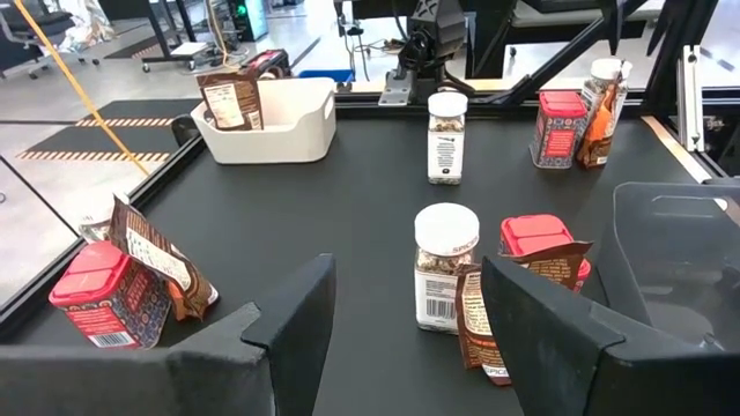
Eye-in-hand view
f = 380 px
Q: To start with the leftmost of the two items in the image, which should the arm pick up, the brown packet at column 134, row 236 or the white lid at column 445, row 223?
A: the brown packet
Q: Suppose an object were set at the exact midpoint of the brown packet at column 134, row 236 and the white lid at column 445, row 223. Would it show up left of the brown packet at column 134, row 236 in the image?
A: no
